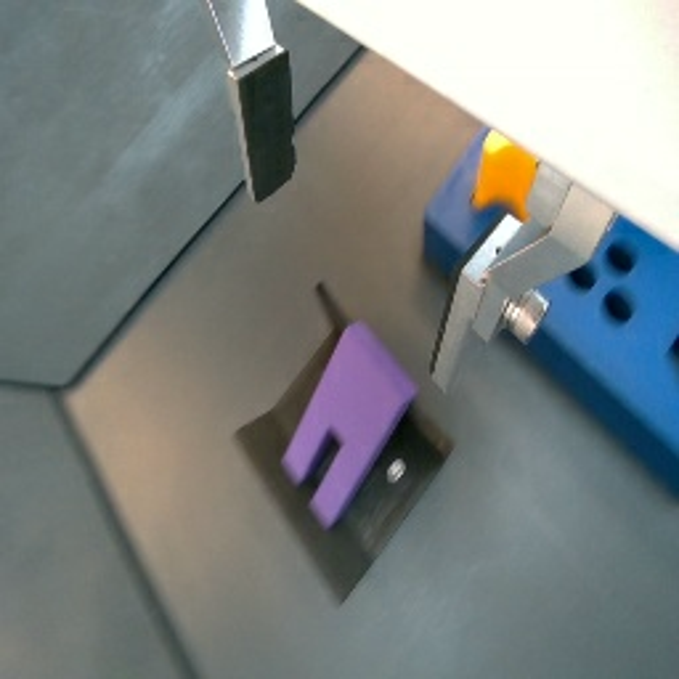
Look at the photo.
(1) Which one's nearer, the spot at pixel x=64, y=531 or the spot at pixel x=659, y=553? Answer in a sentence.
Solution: Depth-wise, of the spot at pixel x=64, y=531 and the spot at pixel x=659, y=553, the nearer is the spot at pixel x=659, y=553.
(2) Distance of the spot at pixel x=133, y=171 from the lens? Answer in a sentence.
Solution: The depth of the spot at pixel x=133, y=171 is 14.6 inches.
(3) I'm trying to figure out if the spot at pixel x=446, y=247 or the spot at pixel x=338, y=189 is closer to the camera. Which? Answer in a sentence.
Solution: In this photo, of the spot at pixel x=446, y=247 and the spot at pixel x=338, y=189, the one closer to the camera is the spot at pixel x=446, y=247.
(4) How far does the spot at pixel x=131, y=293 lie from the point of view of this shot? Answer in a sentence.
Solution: The spot at pixel x=131, y=293 sits 15.3 inches from the camera.
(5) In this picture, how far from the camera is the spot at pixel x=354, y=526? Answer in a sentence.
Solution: In camera coordinates, the spot at pixel x=354, y=526 has a depth of 12.2 inches.
